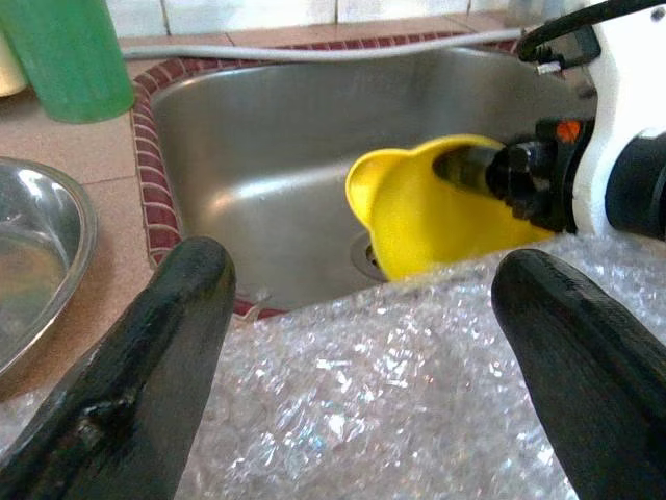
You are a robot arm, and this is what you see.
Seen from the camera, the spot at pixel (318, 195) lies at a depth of 49.3 cm.
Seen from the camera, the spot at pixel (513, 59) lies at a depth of 46.2 cm.
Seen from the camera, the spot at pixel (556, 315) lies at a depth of 7.9 cm.
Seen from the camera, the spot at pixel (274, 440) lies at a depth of 11.6 cm.
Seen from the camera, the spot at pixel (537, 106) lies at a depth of 45.2 cm.
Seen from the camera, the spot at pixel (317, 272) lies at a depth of 41.5 cm.
